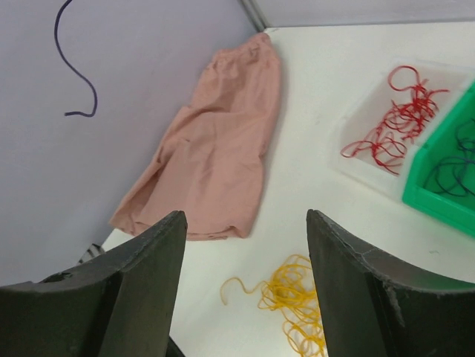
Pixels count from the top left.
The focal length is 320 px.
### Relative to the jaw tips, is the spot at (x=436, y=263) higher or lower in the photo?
lower

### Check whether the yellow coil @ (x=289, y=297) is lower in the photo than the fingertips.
yes

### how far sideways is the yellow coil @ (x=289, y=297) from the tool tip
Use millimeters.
right 60 mm

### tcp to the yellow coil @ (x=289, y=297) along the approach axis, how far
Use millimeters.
71 mm

